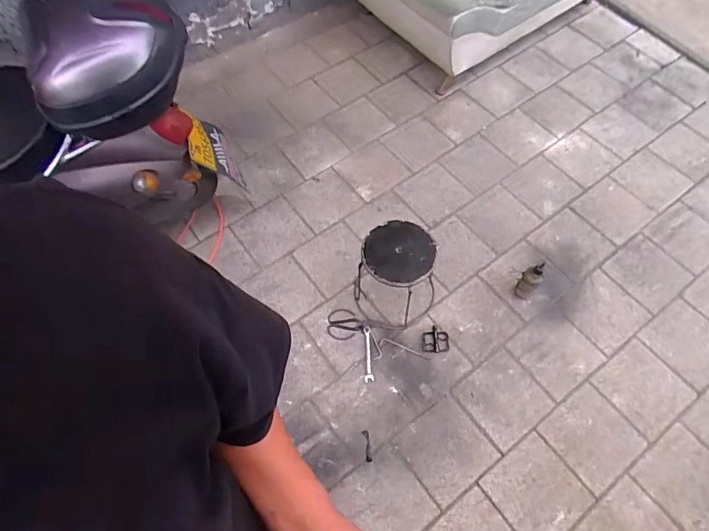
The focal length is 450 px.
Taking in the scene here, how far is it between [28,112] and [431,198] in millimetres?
1319

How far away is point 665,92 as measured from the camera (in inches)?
83.62

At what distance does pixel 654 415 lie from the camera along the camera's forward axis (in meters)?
1.423

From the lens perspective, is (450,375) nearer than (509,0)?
Yes

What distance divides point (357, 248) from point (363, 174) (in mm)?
335

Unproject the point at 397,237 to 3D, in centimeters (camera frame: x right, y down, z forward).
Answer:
(13.5, -8.7, 140.7)

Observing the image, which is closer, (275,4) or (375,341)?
(375,341)

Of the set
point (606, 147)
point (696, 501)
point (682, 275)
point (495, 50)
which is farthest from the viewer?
point (495, 50)

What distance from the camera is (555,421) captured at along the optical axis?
4.649 feet

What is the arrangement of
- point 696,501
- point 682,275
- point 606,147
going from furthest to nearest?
point 606,147
point 682,275
point 696,501

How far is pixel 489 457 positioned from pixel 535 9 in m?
1.980

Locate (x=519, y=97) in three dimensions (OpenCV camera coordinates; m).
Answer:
(0.739, -0.749, 2.023)

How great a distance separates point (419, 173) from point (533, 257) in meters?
0.561

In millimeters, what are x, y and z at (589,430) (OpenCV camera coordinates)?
(726, 511, 1399)

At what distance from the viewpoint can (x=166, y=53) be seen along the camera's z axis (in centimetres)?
96.2

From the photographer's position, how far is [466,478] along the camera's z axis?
4.431 ft

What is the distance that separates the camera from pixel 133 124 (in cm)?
101.0

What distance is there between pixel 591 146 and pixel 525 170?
0.333 metres

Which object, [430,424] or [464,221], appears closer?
[430,424]

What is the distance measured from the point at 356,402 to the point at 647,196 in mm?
1420

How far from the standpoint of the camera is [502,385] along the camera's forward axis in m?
1.467

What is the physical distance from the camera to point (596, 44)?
240.5 centimetres

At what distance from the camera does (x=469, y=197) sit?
5.933 ft
